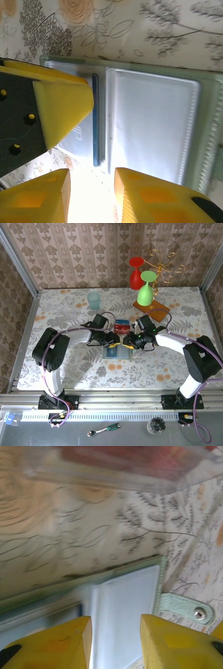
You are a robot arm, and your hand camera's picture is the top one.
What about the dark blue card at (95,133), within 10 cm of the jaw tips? Yes
